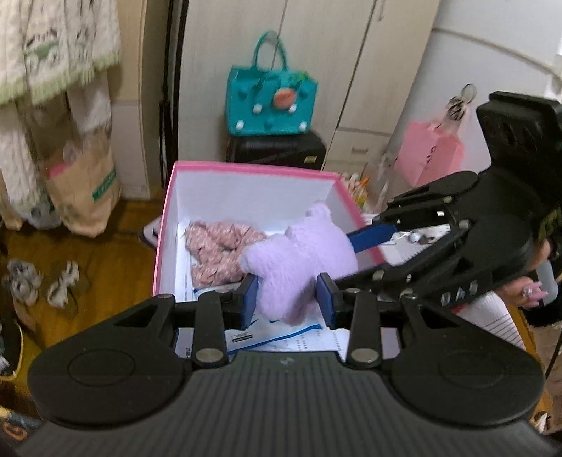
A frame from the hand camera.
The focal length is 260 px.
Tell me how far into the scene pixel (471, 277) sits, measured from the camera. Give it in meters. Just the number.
0.102

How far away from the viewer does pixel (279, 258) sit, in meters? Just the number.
0.162

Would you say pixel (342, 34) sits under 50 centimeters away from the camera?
no

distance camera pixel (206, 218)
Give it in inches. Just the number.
13.3

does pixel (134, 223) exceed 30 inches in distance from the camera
yes

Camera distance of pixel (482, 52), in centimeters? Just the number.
62.7

